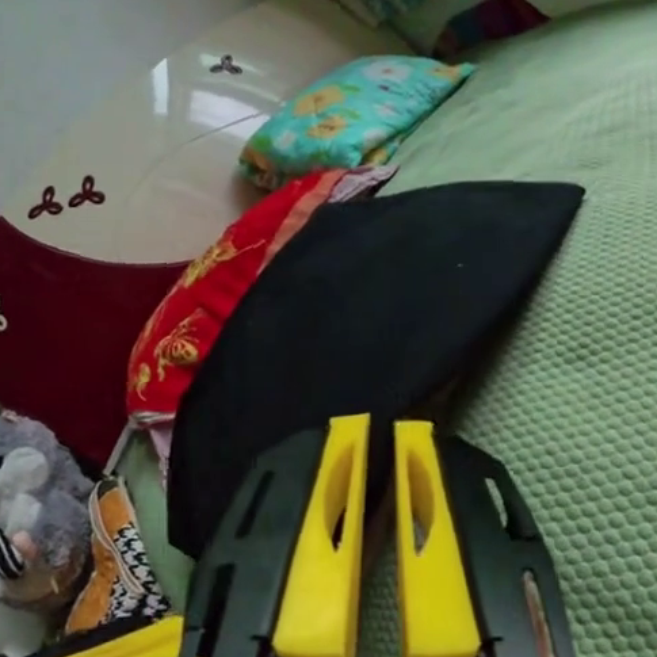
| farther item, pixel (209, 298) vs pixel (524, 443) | Pixel (209, 298). |
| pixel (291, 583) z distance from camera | 6 cm. |
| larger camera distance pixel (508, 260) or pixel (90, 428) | Pixel (90, 428). |
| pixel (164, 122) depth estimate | 86 cm. |
